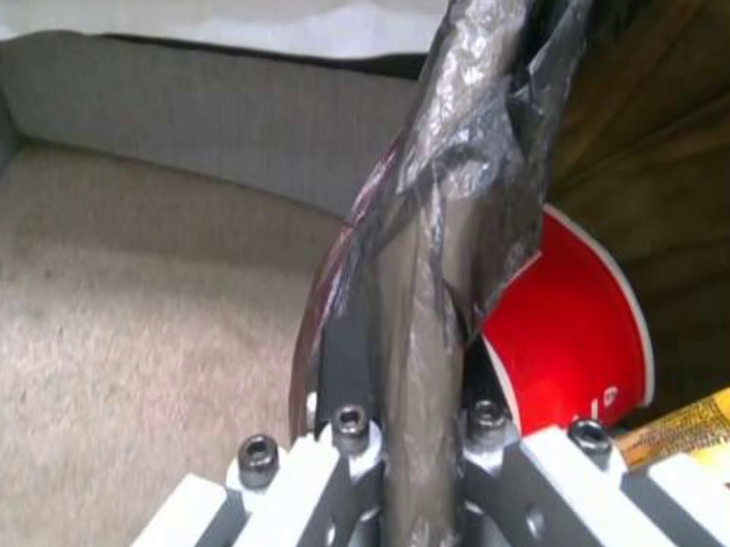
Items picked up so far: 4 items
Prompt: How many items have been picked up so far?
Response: 4 items

Prompt: What's the length of the vector from the red cup at [575, 324] to the point at [156, 137]? Measure in centimetres.
Response: 52.6 centimeters

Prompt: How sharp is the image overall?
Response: Somewhat soft and grainy

Prompt: What depth would a depth sensor at the camera report for the point at [67, 123]? Measure in centimetres.
Response: 58.4 centimeters

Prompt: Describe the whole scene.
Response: A gripper with white and dark parts and metal bolts is at the bottom, with a long object in crinkled see-through plastic running up the middle. To the right are a red cup with a white rim and part of a yellow wrapper in front of a dark brown background. On the left is a beige, carpet-like surface with a grey panel behind it.

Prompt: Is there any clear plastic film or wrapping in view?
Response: Yes, thin, shiny see-through plastic is in view.

Prompt: Is the point at [217, 168] out past 30 centimeters from the camera? Answer yes or no.
Response: yes

Prompt: Please tell me the depth of the red cup at [575, 324] as seen from the camera. Measure in centimetres.
Response: 23.5 centimeters

